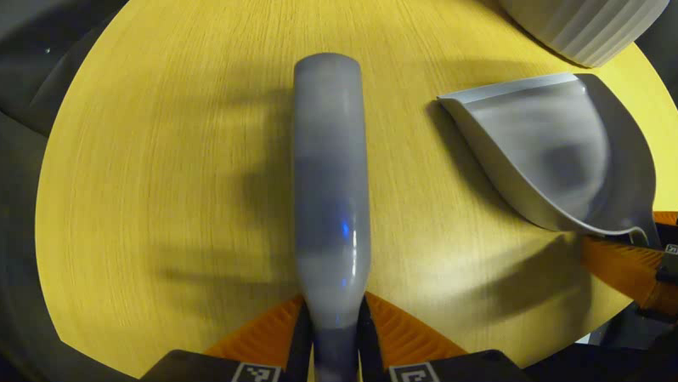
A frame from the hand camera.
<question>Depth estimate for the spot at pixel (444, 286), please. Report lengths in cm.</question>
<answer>15.3 cm</answer>
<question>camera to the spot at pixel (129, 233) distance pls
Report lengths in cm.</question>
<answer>16.0 cm</answer>
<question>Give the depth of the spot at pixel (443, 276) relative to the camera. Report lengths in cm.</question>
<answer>15.4 cm</answer>
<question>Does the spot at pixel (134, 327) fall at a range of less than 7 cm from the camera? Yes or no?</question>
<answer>no</answer>
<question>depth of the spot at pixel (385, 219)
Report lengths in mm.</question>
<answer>163 mm</answer>
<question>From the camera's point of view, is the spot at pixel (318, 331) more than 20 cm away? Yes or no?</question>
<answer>no</answer>
